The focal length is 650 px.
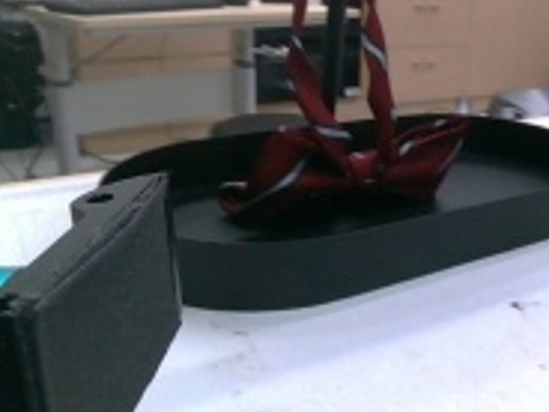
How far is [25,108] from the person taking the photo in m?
2.687

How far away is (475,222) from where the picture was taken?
292 millimetres

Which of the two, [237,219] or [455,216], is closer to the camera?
[455,216]

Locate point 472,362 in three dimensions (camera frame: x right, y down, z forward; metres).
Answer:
(0.072, 0.056, 0.227)

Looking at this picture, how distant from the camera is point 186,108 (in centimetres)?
209.3

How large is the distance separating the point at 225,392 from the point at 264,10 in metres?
1.568

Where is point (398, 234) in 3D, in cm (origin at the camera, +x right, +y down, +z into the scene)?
(5.3, 1.2, 27.2)

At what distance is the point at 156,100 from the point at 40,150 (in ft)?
2.933

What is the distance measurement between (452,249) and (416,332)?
0.194ft

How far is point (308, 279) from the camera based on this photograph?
10.35 inches

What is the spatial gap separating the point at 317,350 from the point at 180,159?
0.175 metres

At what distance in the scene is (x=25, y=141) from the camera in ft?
8.997

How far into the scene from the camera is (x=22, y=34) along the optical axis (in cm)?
260.0

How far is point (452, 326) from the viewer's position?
0.250 meters

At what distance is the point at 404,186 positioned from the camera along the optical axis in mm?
381

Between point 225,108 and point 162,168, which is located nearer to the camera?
point 162,168

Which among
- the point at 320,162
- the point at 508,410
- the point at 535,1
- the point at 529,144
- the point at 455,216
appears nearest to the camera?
the point at 508,410

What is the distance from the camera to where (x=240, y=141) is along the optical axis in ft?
1.304

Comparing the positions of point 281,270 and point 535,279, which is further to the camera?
point 535,279

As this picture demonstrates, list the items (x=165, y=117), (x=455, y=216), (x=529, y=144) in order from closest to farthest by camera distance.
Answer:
(x=455, y=216) < (x=529, y=144) < (x=165, y=117)

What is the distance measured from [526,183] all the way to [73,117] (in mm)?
1580

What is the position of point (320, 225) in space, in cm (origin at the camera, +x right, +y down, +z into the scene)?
(2.6, 1.0, 34.5)
